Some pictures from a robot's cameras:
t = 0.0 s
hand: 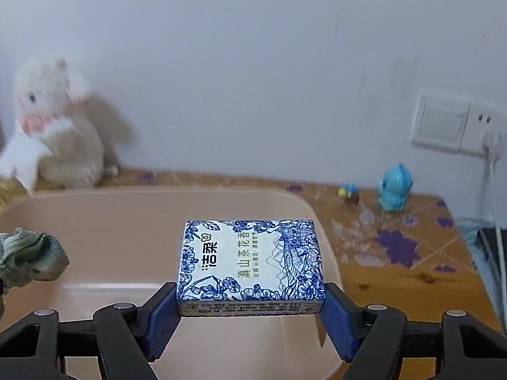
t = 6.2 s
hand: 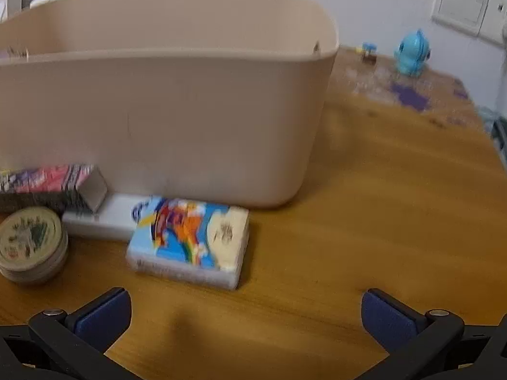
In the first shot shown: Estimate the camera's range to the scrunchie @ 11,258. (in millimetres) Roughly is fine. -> 174 millimeters.
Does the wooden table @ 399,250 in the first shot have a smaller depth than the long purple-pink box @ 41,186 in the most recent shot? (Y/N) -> N.
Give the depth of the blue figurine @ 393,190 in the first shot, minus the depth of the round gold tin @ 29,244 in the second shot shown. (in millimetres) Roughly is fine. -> 304 millimeters.
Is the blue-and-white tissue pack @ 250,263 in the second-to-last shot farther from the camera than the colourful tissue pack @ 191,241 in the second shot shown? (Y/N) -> N.
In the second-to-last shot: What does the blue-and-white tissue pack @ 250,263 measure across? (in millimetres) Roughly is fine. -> 56 millimeters.
